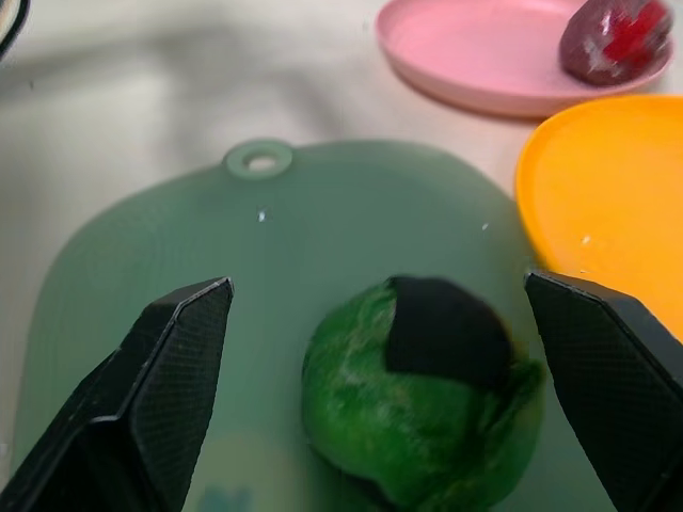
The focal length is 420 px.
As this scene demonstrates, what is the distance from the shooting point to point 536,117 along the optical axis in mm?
245

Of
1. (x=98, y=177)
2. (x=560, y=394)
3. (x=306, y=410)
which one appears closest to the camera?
(x=560, y=394)

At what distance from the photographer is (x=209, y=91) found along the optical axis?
272mm

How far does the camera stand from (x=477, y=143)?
230 mm

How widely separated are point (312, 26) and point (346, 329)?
0.974ft

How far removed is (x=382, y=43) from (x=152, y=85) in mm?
158

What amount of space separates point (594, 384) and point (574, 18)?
0.27 m

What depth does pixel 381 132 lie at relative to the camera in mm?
238

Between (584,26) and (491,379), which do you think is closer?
(491,379)

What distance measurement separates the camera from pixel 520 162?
196 millimetres

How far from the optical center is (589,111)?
22.7cm

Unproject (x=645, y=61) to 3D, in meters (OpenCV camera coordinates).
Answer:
(0.187, -0.117, 0.253)

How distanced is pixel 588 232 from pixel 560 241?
0.02 m

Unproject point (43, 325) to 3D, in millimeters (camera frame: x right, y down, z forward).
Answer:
(-113, 27, 161)

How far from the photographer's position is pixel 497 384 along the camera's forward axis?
9.7 cm

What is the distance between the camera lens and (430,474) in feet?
0.30

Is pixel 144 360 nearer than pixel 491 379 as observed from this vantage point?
Yes

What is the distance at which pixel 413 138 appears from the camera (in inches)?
9.25

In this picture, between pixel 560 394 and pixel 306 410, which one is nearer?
pixel 560 394

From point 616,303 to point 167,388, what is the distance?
0.249 ft

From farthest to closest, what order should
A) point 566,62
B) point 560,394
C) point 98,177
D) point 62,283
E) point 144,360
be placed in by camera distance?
point 566,62
point 98,177
point 62,283
point 560,394
point 144,360

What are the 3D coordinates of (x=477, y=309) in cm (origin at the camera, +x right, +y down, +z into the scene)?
(3.6, 1.4, 10.8)

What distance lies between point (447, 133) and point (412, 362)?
174 mm
